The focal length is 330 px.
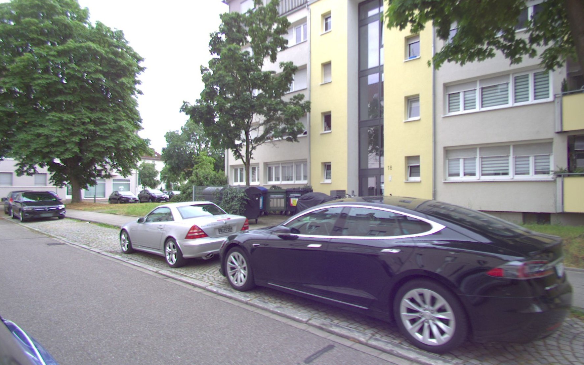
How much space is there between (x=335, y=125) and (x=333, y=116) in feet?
1.66

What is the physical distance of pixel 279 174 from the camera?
21175 mm

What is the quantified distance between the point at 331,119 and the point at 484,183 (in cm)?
949

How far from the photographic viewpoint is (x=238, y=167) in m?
24.0

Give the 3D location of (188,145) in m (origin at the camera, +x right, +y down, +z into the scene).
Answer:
(-19.18, -6.64, 61.41)

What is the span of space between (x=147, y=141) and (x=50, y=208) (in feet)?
44.2

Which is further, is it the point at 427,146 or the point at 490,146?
the point at 427,146

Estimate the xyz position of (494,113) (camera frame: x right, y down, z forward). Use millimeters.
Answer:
(7965, -2645, 12886)

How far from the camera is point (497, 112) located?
12.8m

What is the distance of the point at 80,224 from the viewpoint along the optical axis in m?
15.5

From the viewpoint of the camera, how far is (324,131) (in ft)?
61.9

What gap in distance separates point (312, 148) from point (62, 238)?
12.4 m

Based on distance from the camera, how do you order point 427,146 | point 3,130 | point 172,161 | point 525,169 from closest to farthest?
1. point 525,169
2. point 427,146
3. point 3,130
4. point 172,161

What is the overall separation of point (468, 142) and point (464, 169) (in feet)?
3.75

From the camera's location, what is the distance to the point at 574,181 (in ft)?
35.6

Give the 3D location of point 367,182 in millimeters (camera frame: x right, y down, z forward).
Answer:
(4378, 25, 19051)

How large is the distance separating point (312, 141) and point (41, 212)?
1445 cm

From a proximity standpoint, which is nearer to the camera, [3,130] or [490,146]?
[490,146]

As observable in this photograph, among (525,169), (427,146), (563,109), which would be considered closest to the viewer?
(563,109)

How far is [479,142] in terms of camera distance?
13.4m

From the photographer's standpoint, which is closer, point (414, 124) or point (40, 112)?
point (414, 124)

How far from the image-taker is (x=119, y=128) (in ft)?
86.0

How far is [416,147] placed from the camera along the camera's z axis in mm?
14948
